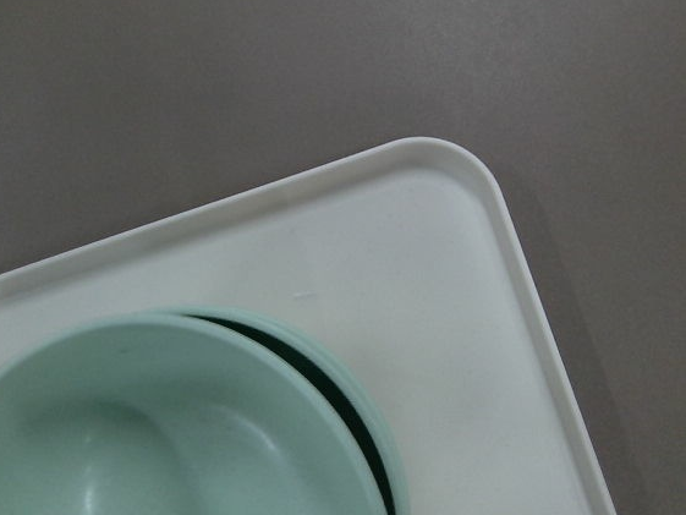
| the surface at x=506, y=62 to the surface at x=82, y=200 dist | 20.1 cm. |
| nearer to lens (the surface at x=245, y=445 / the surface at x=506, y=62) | The surface at x=245, y=445. |
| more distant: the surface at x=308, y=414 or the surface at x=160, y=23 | The surface at x=160, y=23. |
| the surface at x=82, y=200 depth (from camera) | 26.1 cm. |
